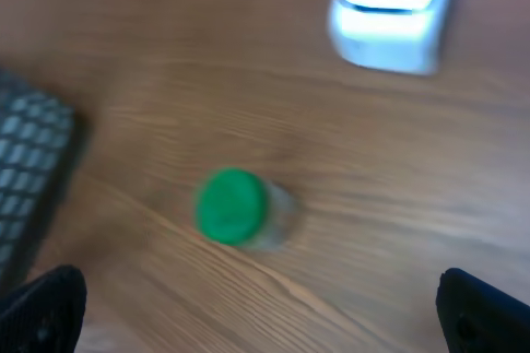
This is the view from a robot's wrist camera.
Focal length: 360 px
The true width of the small round jar is 6.2 cm.
The camera's distance to the small round jar comes out to 29.3 cm.
The longest measurement of the small round jar is around 9.2 cm.
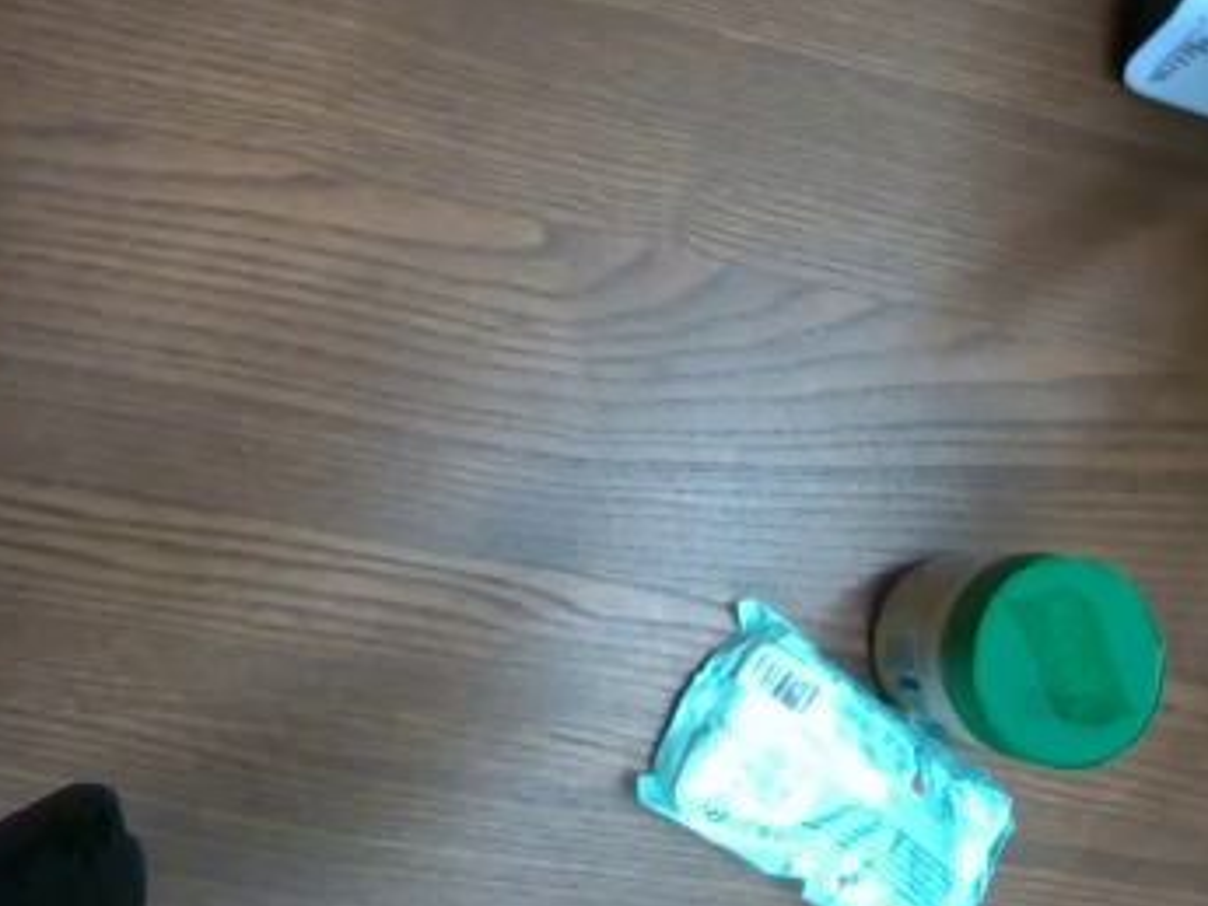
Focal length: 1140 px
The true width of the teal pack is 6.6 cm.
The camera's distance to the teal pack comes out to 38.4 cm.
The longest measurement of the teal pack is around 12.0 cm.
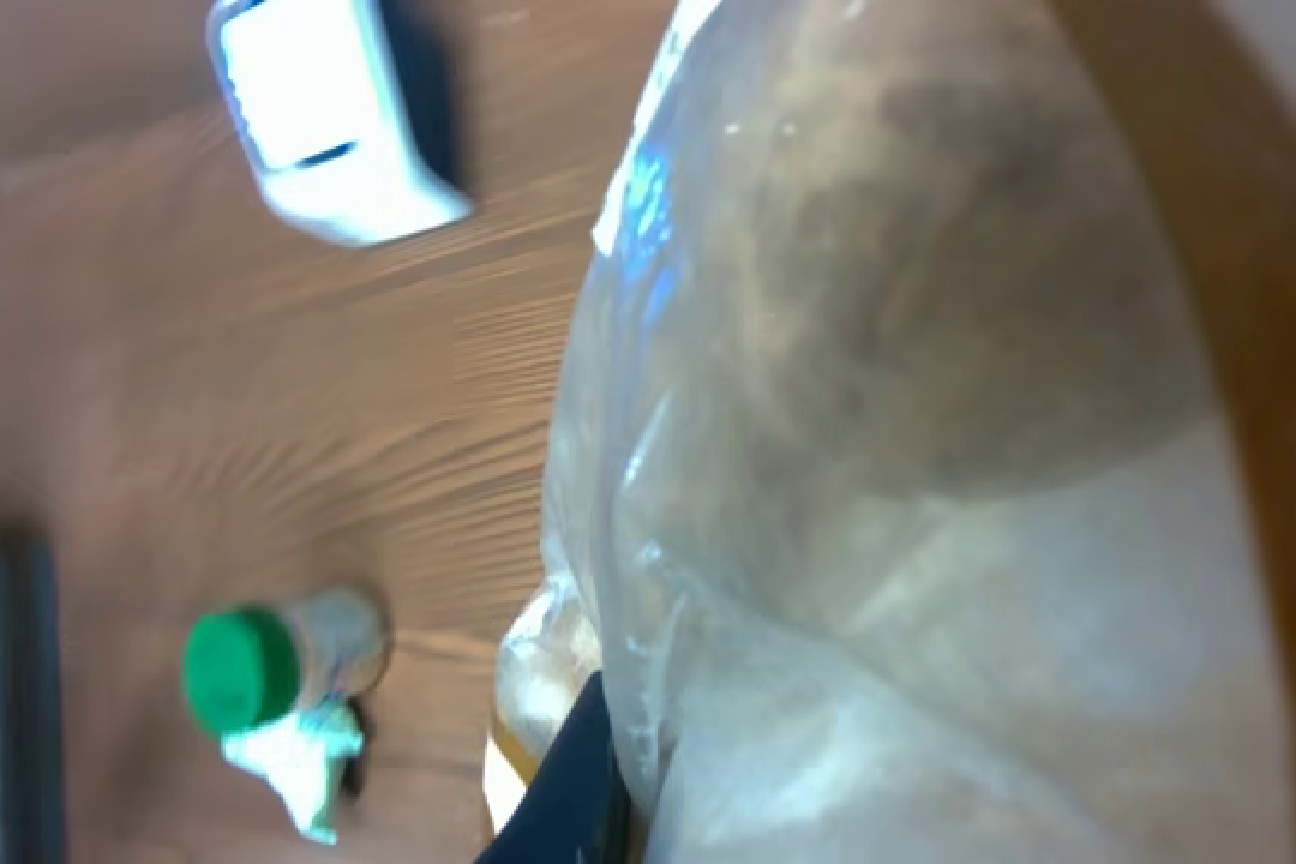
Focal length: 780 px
The true width of the jar is 5.5 cm.
The camera's distance to the jar comes out to 39.7 cm.
